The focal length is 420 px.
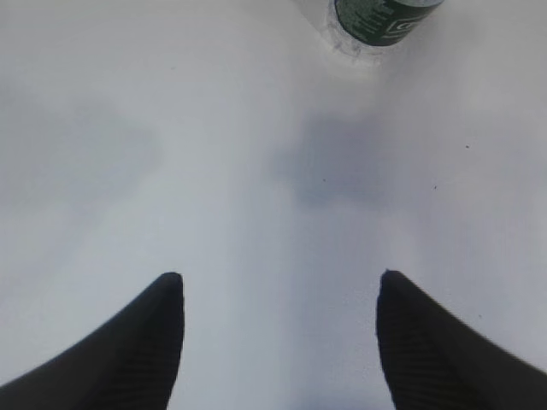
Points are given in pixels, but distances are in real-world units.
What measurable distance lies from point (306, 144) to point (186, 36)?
0.114m

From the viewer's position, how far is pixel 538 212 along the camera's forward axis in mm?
325

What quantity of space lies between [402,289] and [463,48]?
282 mm

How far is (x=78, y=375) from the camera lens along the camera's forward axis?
70 mm

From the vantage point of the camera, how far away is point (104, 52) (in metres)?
0.289

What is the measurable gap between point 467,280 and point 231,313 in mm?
175

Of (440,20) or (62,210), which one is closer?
(62,210)

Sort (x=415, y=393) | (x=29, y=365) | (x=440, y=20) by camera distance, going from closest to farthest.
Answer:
(x=415, y=393)
(x=29, y=365)
(x=440, y=20)

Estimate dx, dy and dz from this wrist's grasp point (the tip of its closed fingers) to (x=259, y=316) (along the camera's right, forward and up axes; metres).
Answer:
(-0.012, 0.170, -0.055)

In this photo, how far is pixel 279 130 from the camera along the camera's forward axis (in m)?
0.302

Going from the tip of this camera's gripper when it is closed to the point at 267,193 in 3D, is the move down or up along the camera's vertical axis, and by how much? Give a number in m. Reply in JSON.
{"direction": "up", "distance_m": 0.030}

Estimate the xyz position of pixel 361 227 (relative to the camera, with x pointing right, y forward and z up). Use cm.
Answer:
(6.4, 30.5, -2.6)

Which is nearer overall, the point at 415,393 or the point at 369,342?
the point at 415,393

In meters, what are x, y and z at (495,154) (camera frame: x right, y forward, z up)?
(0.169, 0.323, 0.028)

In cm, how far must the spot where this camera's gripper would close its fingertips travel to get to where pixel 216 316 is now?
18.0

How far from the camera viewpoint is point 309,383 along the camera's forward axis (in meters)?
0.292

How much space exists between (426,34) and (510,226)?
0.159 m

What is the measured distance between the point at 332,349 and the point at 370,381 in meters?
0.036

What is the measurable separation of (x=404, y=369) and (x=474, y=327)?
0.249m

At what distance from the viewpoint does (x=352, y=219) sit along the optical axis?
304 mm

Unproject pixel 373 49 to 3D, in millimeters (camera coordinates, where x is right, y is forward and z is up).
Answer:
(68, 288, 97)

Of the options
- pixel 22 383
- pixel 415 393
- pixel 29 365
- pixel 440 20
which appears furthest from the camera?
pixel 440 20

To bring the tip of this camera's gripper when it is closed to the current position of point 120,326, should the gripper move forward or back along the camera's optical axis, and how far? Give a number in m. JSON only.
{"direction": "back", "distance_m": 0.033}

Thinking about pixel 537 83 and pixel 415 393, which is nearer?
pixel 415 393

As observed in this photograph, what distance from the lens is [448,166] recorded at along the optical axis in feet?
1.040

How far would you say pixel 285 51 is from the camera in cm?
30.6

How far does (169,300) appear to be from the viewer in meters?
0.103
